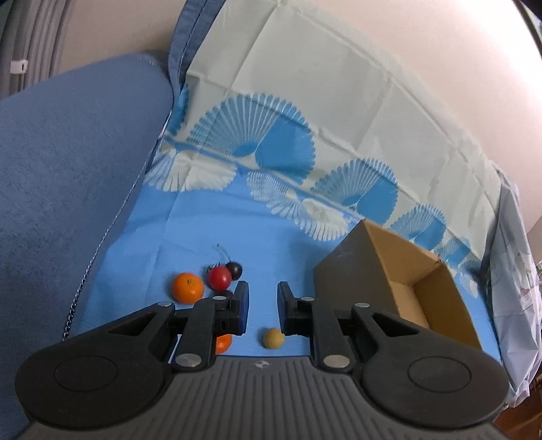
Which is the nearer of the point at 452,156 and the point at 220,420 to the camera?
the point at 220,420

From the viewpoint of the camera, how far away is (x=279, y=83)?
17.33 inches

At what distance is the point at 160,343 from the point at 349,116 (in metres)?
0.558

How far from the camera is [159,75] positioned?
364 mm

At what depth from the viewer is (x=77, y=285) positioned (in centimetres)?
19.0

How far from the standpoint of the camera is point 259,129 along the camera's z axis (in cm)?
48.9

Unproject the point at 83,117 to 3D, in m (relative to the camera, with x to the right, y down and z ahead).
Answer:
(-0.181, -0.110, 0.188)

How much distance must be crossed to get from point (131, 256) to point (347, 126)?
49.3 cm

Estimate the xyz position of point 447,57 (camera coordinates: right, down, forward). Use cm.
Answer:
(59.1, -54.7, 50.3)

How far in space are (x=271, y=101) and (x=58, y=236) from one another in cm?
44.0

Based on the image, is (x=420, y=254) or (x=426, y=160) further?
(x=426, y=160)

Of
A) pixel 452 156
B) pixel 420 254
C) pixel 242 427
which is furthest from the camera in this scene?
pixel 452 156

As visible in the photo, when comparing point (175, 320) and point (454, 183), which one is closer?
point (175, 320)

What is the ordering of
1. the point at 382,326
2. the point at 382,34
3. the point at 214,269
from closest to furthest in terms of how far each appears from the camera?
1. the point at 382,326
2. the point at 214,269
3. the point at 382,34

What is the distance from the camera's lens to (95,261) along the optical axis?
0.780 ft

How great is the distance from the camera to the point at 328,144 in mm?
527

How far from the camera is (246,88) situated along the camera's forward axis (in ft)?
1.422

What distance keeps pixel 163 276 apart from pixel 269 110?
1.211 ft

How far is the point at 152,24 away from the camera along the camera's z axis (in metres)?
0.446

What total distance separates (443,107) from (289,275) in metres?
0.621

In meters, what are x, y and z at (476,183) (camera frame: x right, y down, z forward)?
(0.764, -0.155, 0.655)

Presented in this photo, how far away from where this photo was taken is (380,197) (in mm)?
626

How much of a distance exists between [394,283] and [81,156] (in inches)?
22.68
